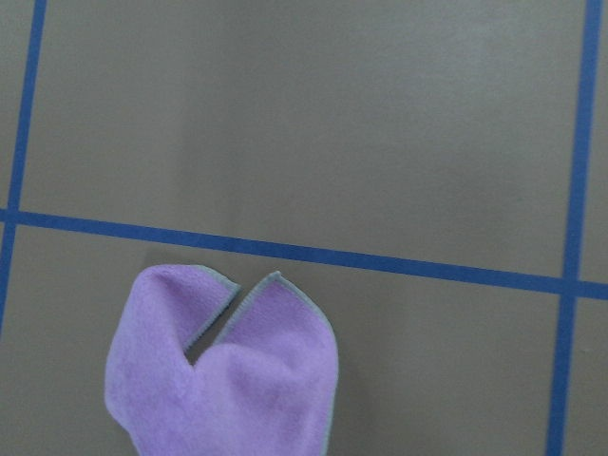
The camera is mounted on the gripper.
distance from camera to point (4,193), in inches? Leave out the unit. 13.1
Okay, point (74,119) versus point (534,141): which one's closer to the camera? point (534,141)
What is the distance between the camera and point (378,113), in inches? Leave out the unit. 11.6
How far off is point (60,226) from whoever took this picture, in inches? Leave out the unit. 12.7
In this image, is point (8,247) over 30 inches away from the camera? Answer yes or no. No
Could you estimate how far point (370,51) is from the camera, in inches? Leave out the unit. 11.7
